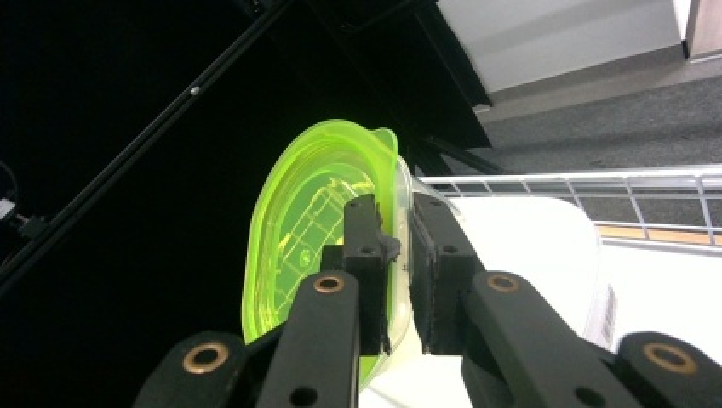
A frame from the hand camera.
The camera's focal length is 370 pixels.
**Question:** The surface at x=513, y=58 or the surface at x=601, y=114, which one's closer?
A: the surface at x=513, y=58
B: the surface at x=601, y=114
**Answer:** B

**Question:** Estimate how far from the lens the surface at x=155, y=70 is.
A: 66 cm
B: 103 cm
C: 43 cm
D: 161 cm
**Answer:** B

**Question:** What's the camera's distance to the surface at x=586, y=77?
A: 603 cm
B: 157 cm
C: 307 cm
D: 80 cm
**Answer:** B

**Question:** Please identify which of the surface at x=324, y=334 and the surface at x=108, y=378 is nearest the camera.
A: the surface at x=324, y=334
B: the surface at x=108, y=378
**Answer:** A

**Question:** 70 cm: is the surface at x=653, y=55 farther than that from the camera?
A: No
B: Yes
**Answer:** B

